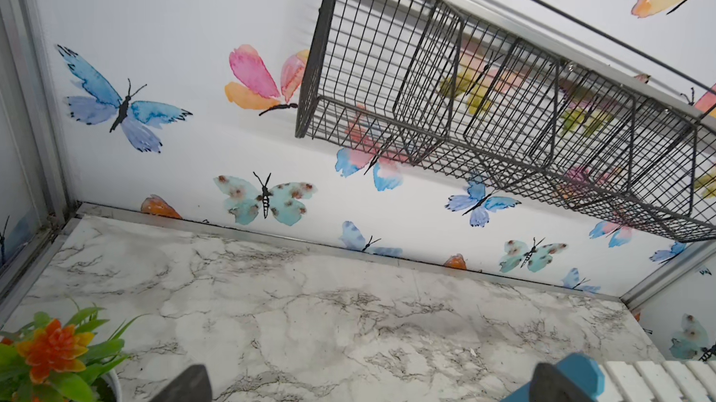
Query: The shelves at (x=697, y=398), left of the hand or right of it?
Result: Right
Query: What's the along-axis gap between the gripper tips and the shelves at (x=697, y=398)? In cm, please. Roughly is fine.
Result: 7 cm
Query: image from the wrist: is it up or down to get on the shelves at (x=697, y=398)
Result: Down
